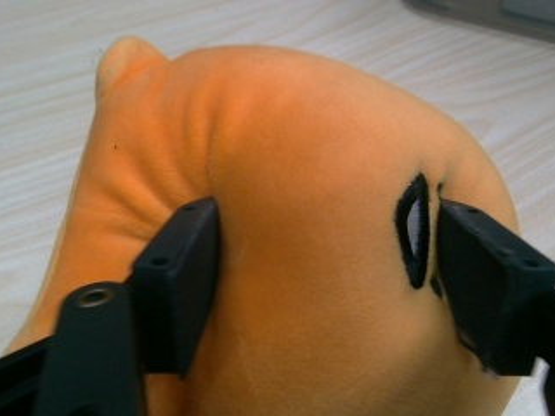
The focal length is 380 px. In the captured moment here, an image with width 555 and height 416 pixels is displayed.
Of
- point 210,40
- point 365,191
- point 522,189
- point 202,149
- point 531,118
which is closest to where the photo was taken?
point 365,191

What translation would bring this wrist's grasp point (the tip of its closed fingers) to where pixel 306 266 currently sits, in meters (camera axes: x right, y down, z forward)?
(-0.008, 0.006, -0.022)

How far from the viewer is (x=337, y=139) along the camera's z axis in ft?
0.33

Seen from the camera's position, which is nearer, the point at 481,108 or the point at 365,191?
the point at 365,191

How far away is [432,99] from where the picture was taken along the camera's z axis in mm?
216

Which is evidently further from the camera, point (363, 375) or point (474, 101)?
point (474, 101)

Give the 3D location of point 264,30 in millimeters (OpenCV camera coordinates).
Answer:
(-8, -117, 247)

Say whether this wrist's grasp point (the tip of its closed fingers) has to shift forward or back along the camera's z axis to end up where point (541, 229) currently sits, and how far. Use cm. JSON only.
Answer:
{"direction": "forward", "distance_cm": 6.2}

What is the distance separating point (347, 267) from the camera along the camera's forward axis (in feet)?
0.29

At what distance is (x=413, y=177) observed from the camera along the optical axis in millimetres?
98

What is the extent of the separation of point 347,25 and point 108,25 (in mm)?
158

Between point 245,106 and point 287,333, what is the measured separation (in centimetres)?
7.0

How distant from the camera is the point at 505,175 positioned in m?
0.19

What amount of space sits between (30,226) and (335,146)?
15.5 centimetres

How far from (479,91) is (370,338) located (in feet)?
0.64

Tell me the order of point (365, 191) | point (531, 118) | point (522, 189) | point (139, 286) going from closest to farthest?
point (139, 286) → point (365, 191) → point (522, 189) → point (531, 118)

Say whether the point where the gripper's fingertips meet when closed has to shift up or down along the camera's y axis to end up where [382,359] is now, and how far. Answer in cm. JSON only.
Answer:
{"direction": "down", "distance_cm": 2.7}

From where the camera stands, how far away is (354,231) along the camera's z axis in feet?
0.30

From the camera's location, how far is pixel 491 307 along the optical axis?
0.234ft

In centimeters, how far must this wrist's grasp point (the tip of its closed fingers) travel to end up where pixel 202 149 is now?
4.5

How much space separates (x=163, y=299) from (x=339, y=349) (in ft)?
0.14

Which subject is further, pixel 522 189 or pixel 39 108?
pixel 39 108

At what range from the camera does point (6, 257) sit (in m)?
0.17

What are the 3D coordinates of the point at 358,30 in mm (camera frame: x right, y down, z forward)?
(54, -118, 247)

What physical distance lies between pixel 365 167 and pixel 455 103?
0.15 meters

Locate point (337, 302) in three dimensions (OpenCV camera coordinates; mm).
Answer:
(14, 22, 87)

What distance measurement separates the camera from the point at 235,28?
0.813 ft
